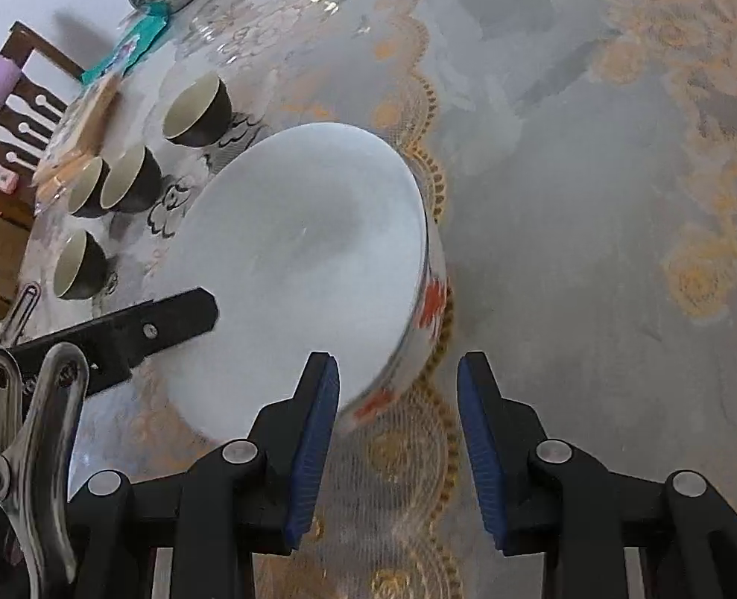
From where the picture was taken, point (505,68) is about 21.5 centimeters away.
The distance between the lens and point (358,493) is 17.9 centimeters.
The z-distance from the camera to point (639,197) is 16.1 centimeters.
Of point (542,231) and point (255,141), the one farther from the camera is point (255,141).
